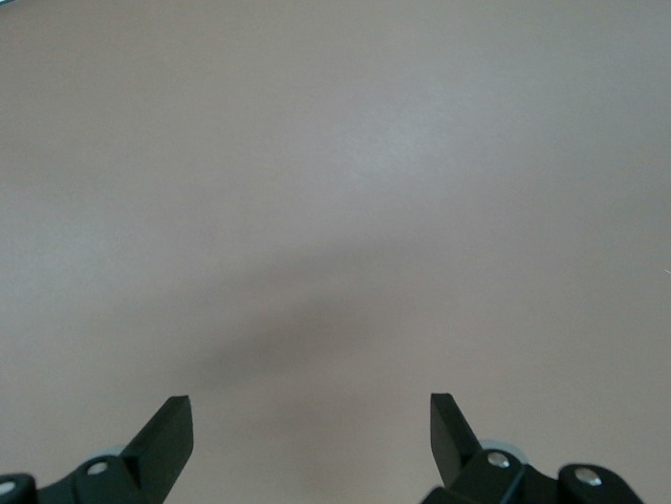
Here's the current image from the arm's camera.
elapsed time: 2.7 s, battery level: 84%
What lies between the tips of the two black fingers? Only the bare, pale surface is visible between them.
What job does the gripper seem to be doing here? No clear task can be seen, as the gripper is open and holding nothing.
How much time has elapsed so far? 2.7 seconds have elapsed.
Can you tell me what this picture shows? It shows a plain, pale greyish-beige surface with soft shadows and two black gripper fingers reaching in from the bottom edge.
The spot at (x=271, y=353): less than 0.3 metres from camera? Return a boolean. False
